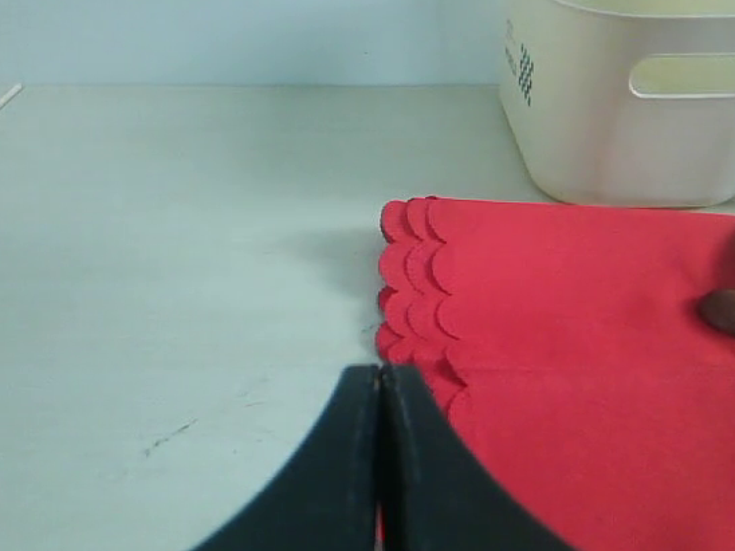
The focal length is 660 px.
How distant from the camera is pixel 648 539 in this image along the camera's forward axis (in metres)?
0.277

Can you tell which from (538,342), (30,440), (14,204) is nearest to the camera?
(30,440)

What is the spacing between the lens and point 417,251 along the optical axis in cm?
41.2

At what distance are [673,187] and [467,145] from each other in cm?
16.9

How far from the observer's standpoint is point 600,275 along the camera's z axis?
1.319 ft

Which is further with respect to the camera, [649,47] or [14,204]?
[14,204]

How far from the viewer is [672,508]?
0.287 m

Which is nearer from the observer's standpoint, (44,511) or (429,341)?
(44,511)

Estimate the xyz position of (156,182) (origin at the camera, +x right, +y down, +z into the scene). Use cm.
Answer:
(-16.4, -7.2, 51.4)

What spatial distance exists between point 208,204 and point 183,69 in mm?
231

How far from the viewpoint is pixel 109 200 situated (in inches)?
19.45

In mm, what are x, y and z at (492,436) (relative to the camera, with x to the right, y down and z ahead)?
(59, 75, 314)

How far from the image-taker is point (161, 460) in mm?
318

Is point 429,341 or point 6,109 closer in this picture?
point 429,341

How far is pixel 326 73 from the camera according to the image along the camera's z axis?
649 mm

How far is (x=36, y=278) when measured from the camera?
425 mm

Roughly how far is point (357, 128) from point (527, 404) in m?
0.332

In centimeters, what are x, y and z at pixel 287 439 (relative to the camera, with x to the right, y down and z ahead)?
(-3.8, 7.8, 32.4)

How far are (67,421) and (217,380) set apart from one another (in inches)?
2.88

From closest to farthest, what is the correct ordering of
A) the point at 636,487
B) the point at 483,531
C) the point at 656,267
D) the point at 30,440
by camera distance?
1. the point at 483,531
2. the point at 636,487
3. the point at 30,440
4. the point at 656,267

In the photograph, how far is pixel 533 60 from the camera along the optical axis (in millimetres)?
459

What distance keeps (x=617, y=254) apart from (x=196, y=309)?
262 mm

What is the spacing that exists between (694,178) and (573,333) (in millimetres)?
170
